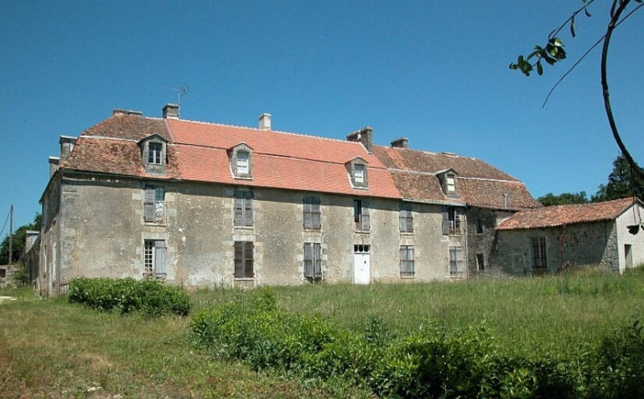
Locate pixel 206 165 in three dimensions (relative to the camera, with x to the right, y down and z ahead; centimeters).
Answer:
(-550, -163, 2816)

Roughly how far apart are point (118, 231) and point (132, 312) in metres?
8.37

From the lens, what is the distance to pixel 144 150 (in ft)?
87.6

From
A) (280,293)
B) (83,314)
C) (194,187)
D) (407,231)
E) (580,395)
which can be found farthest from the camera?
(407,231)

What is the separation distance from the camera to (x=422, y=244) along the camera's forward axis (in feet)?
110

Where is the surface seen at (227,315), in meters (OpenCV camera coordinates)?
(-2.17, 2.66, 13.55)

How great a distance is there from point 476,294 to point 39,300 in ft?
56.4

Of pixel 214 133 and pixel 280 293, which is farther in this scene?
pixel 214 133

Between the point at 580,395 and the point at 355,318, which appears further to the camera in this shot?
the point at 355,318

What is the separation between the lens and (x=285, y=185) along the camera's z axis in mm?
29484

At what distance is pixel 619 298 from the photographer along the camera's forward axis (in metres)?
16.0

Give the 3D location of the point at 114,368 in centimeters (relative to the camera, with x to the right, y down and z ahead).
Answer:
(-371, 301, 1058)

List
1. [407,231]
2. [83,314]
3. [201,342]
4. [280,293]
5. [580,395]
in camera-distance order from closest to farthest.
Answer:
[580,395], [201,342], [83,314], [280,293], [407,231]

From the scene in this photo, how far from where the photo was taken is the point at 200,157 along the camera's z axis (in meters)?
28.3

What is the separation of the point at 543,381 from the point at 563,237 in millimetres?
24436

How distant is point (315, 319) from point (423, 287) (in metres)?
12.5

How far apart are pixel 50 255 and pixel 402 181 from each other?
741 inches

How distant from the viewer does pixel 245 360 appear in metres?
10.9

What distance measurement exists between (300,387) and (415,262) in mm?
24679

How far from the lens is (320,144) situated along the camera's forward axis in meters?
34.5

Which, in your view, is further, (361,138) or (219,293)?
(361,138)

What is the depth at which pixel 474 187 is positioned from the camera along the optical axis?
3666 cm

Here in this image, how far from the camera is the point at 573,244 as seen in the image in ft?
96.8
